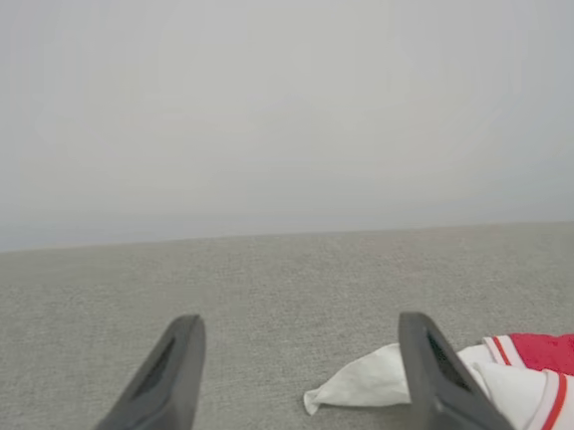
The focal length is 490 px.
Q1. Nearer to camera: the spot at pixel x=100, y=359, or the spot at pixel x=234, y=53? Return JSON.
A1. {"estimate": "spot at pixel x=100, y=359"}

Q2. How much further away from here is the spot at pixel x=455, y=178 than the spot at pixel x=436, y=414? Use centimetres. Return JSON.
A2. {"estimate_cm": 51.0}

Q3. Answer this for the image: the spot at pixel x=270, y=65 closer to the camera than the spot at pixel x=400, y=407? Return JSON.
A3. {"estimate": false}

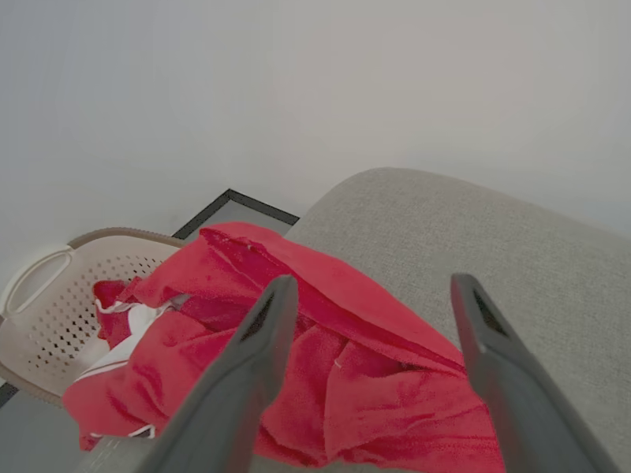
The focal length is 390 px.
Q4. Nearer to camera: the spot at pixel x=621, y=215, or the cream perforated basket at x=34, y=319? Return JSON.
A4. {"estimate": "spot at pixel x=621, y=215"}

Q5. How much further away from here is the plain white wall at x=382, y=68 than the spot at pixel x=469, y=296? Use centimetres. Return JSON.
A5. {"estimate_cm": 37.7}

Q6. Answer this for the image: the spot at pixel x=621, y=202 closer to the camera than the spot at pixel x=326, y=342? Return JSON.
A6. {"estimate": false}

